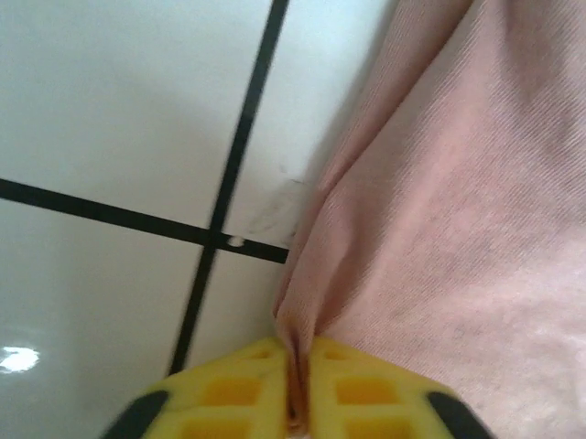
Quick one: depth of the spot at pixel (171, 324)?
Around 8.6 cm.

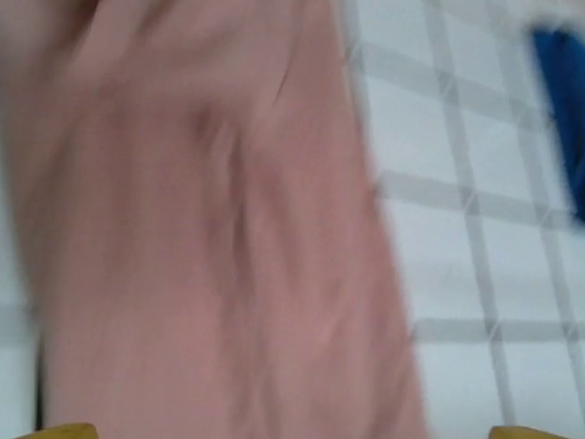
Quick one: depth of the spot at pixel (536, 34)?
Around 55.9 cm.

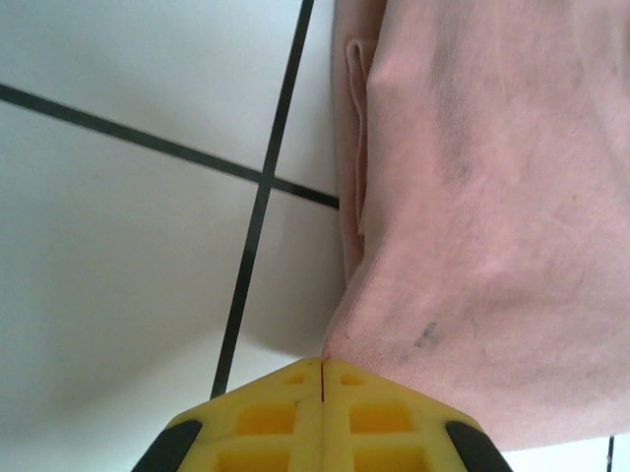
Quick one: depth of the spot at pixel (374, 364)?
Around 11.7 cm.

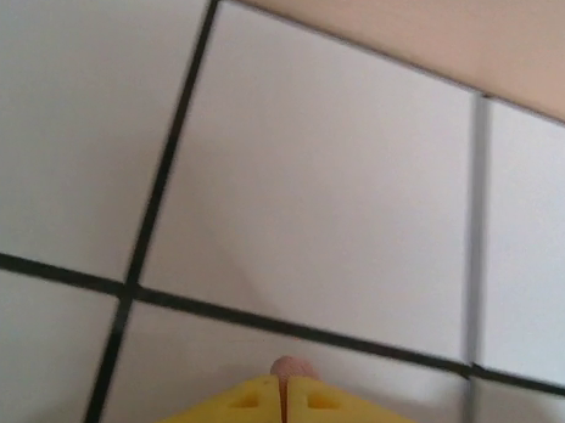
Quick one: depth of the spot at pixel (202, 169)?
Around 13.4 cm.

